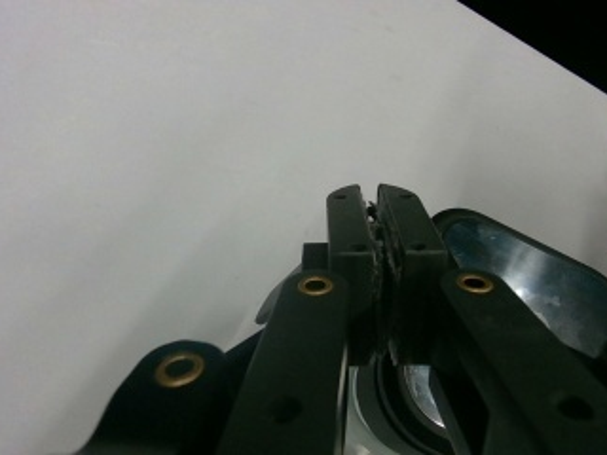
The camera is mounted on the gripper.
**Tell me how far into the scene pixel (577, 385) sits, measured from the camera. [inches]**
About 1.9 inches.

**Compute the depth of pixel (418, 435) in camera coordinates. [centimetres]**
About 8.7 centimetres.

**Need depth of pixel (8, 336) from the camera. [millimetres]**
About 158 millimetres.

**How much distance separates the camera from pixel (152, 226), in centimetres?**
About 19.3 centimetres.

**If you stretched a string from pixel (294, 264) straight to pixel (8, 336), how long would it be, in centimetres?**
About 11.4 centimetres.

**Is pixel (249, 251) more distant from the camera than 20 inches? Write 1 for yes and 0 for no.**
0

